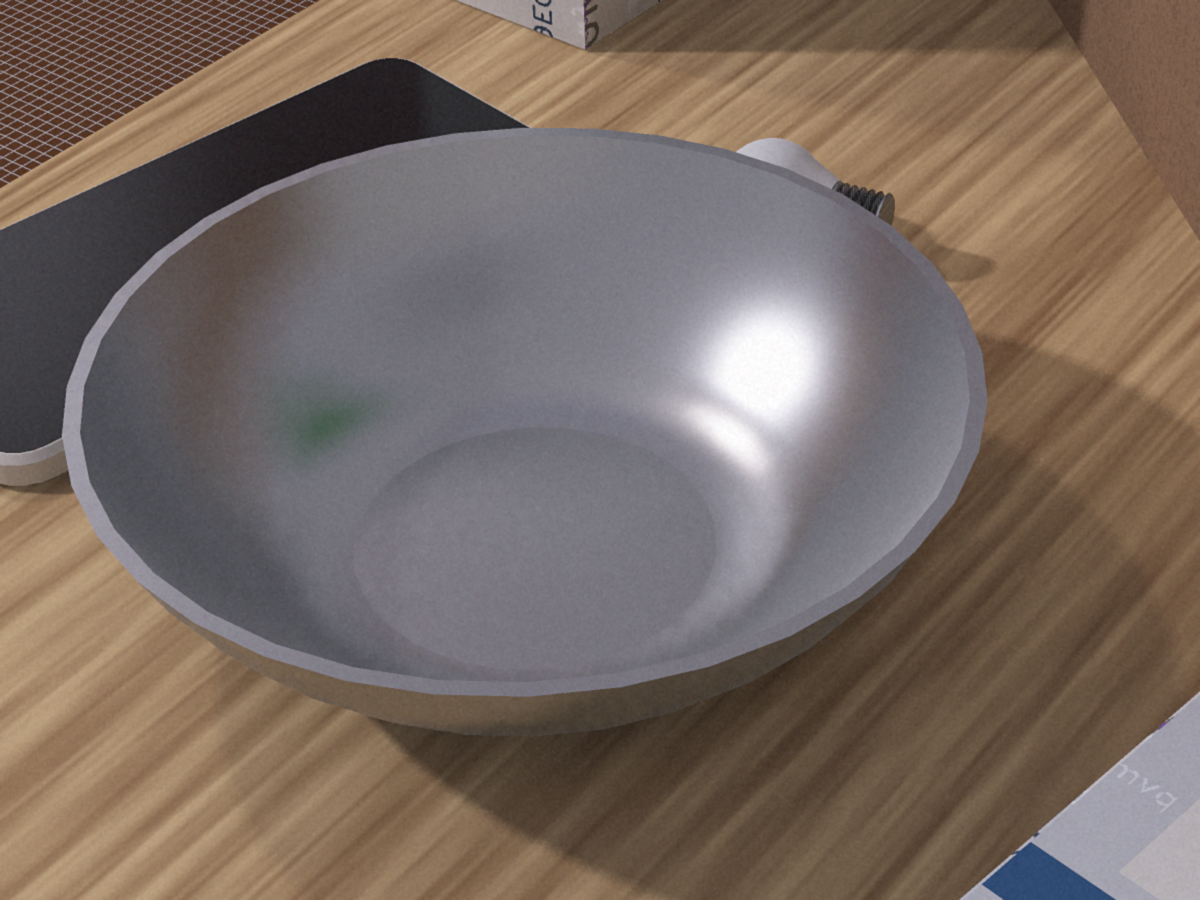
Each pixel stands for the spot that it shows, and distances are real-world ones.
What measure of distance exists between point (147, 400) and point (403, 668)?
0.07 meters

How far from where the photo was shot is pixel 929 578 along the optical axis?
42.6 centimetres

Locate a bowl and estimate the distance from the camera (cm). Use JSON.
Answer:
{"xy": [525, 425], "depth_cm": 45.7}

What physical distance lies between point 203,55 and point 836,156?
5.169 ft

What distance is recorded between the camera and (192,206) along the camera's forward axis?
51.3 centimetres

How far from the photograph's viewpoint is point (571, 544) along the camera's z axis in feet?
1.41

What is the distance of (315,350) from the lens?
1.492 feet

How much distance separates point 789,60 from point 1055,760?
0.24 m

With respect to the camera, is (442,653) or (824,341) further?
(824,341)

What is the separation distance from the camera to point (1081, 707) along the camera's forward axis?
400 mm

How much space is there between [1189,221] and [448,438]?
176 mm

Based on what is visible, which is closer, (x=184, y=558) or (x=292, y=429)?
(x=184, y=558)

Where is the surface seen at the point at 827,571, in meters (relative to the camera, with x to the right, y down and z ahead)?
(0.040, 0.021, 0.406)

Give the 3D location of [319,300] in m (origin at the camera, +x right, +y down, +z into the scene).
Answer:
(-0.055, -0.029, 0.457)

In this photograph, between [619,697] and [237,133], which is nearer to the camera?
[619,697]

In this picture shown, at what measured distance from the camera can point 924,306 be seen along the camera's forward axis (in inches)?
16.64

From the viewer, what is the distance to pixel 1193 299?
491 mm

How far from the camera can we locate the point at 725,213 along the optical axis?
0.46m
